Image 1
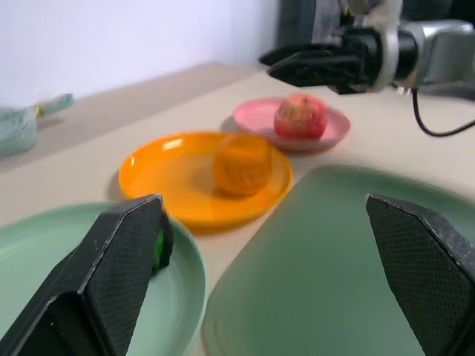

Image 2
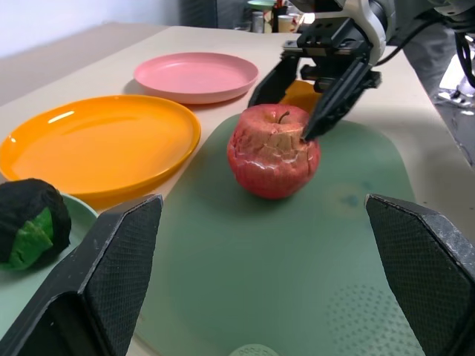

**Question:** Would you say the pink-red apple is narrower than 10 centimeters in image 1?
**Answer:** Yes

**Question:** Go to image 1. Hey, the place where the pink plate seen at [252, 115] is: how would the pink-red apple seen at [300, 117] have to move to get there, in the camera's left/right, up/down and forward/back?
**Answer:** 5.9 centimeters left / 2.7 centimeters up / 11.5 centimeters forward

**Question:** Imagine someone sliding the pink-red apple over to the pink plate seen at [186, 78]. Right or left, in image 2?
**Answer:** Left

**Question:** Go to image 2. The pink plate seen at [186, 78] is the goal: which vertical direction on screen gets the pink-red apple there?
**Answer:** Up

